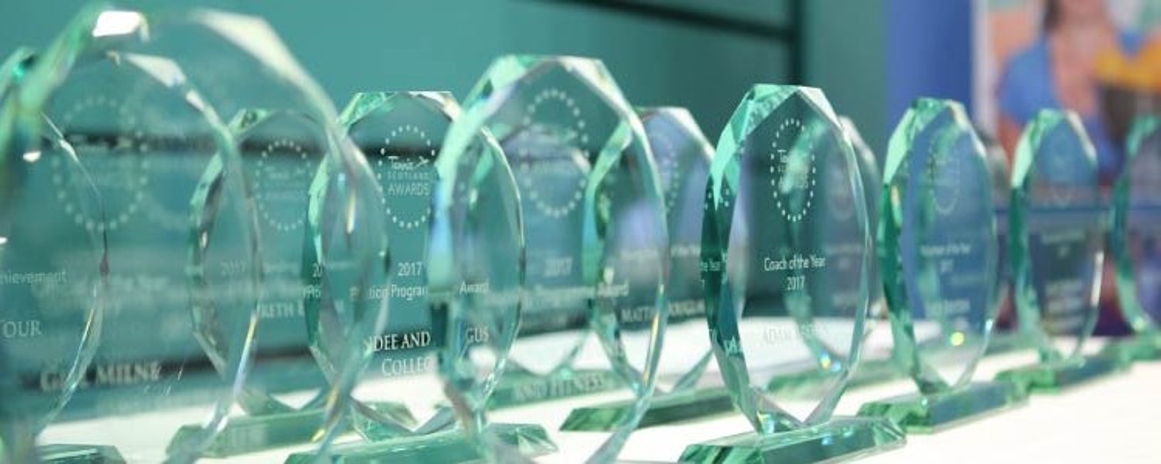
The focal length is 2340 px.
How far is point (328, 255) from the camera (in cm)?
108.0
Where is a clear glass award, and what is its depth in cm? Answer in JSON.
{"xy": [284, 285], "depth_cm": 109.2}
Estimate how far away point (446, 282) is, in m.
0.983
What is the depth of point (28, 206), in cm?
91.7
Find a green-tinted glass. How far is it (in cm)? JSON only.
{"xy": [785, 249], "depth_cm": 112.5}
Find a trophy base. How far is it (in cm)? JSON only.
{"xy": [270, 430], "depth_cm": 116.1}
